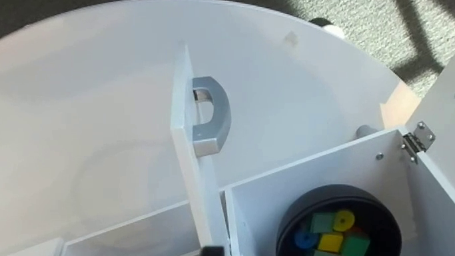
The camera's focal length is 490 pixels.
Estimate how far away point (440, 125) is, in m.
0.59
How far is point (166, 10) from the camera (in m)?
0.60
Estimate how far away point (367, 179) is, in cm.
68.6
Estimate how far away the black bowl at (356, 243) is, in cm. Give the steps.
Real span ≈ 17.0 cm
Endpoints: (276, 243), (401, 243)
Span in pixels = 401 - 276 = 125 px
Distance = focal length * real span / span in pixels = 490 * 17.0 / 125 = 66.6 cm
